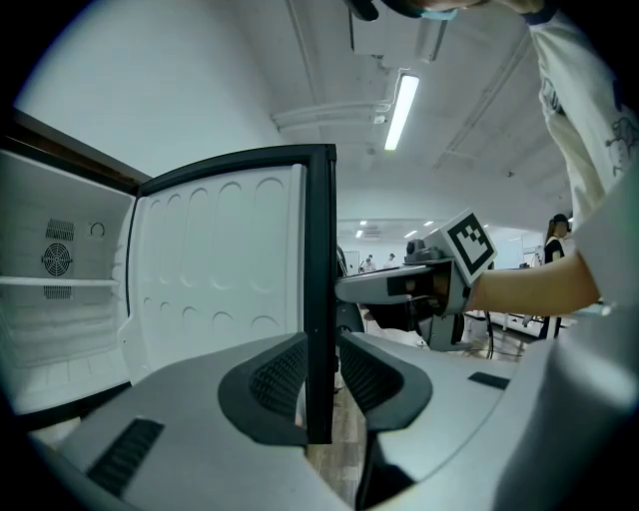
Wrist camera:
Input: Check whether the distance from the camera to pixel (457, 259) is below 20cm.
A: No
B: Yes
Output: B: Yes
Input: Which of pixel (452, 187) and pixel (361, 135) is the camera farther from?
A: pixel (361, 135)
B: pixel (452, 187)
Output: B: pixel (452, 187)
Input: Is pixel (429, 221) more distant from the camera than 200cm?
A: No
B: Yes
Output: B: Yes
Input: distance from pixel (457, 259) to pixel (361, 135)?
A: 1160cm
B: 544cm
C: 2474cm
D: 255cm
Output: D: 255cm
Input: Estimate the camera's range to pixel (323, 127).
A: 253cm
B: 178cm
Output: B: 178cm
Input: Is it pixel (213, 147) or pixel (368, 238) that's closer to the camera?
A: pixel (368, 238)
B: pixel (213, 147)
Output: B: pixel (213, 147)
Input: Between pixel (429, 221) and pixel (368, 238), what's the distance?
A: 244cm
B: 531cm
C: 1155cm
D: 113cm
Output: A: 244cm
